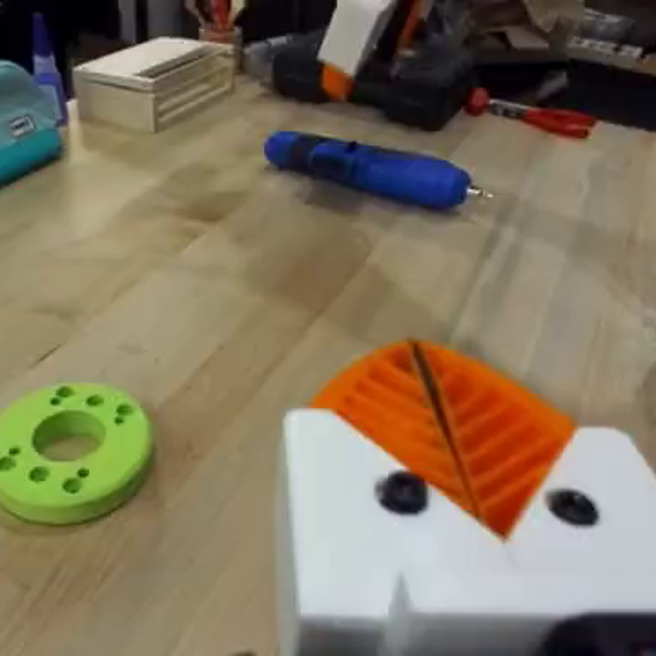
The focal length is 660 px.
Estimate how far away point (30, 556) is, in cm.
32.2
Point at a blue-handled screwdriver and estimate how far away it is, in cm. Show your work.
Pixel: (416, 179)
Endpoints: (267, 145), (487, 194)
Apparent size = √((487 − 267)² + (194 − 145)²) = 225 px
True size ≈ 22.9 cm
Depth = focal length × true size ÷ apparent size = 660 × 22.9 ÷ 225 = 67.2 cm
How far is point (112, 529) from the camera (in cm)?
33.6
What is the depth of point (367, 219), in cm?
61.5
